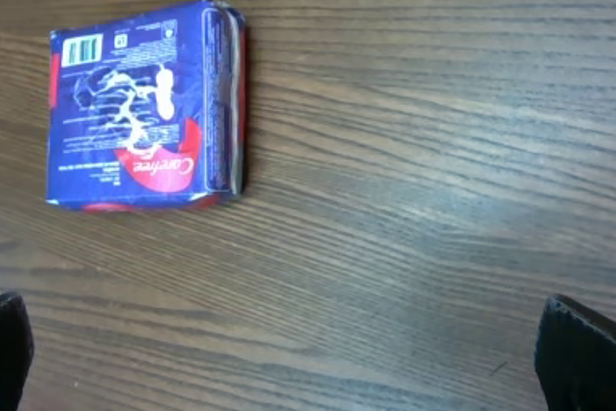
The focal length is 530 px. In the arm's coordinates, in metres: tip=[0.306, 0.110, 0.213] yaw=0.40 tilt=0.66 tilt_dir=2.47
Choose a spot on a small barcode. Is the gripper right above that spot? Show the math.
Small barcode: at (83, 47)
Spot straight below the gripper: (415, 242)
Error right in the picture ≈ -0.199 m
Error up in the picture ≈ 0.120 m
Picture right, in the arm's axes = (cos(yaw), sin(yaw)) = (cos(0.40), sin(0.40)) = (0.921, 0.389)
Picture up, in the arm's axes = (-sin(yaw), cos(yaw)) = (-0.389, 0.921)
Move = error right * picture right + error up * picture up = -0.199 * (0.921, 0.389) + 0.120 * (-0.389, 0.921) = (-0.230, 0.033) m
Goal = tip + move = (0.306, 0.110) + (-0.230, 0.033) = (0.076, 0.143) m
Distance to move = sqrt((-0.230)^2 + 0.033^2) = 0.232 m
Lined up (within 0.02 m)? 0.232 >= 0.02, so no
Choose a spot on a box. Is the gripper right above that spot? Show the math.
Box: at (147, 78)
Spot straight below the gripper: (415, 242)
Error right in the picture ≈ -0.148 m
Error up in the picture ≈ 0.095 m
Picture right, in the arm's axes = (cos(yaw), sin(yaw)) = (cos(0.40), sin(0.40)) = (0.921, 0.389)
Picture up, in the arm's axes = (-sin(yaw), cos(yaw)) = (-0.389, 0.921)
Move = error right * picture right + error up * picture up = -0.148 * (0.921, 0.389) + 0.095 * (-0.389, 0.921) = (-0.173, 0.030) m
Goal = tip + move = (0.306, 0.110) + (-0.173, 0.030) = (0.133, 0.140) m
Distance to move = sqrt((-0.173)^2 + 0.030^2) = 0.176 m
Lined up (within 0.02 m)? 0.176 >= 0.02, so no
